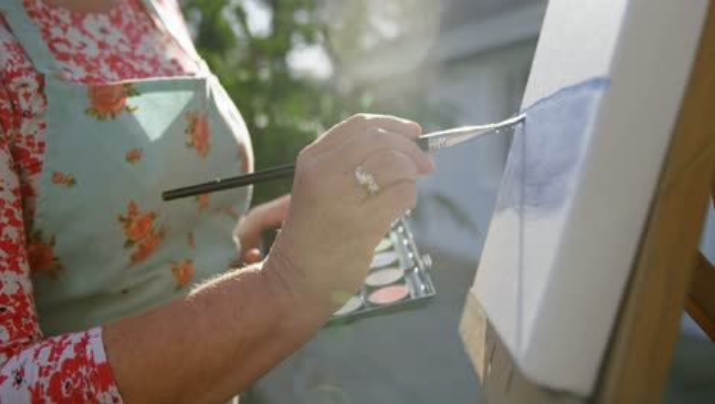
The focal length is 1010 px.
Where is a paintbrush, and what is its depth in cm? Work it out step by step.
Location: (287, 169)
Edge pixels: (162, 196), (523, 120)
Size in pixels = sqrt((523 - 162)^2 + (196 - 120)^2) = 369 px
True size: about 13.5 cm
Distance from the camera = focal length * true size / size in pixels = 1010 * 13.5 / 369 = 37.0 cm
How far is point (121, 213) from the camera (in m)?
0.41
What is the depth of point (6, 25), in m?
0.39
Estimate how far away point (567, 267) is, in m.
0.30
